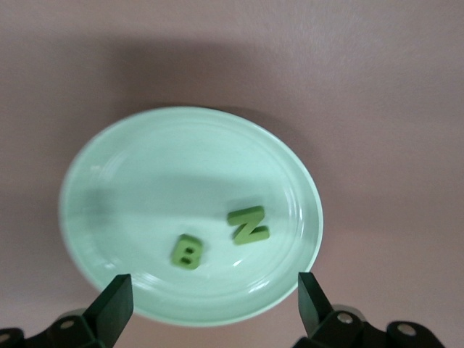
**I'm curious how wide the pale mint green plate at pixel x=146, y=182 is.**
Around 19.6 centimeters, I'd say.

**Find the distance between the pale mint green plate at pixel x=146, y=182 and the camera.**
About 22.1 centimeters.

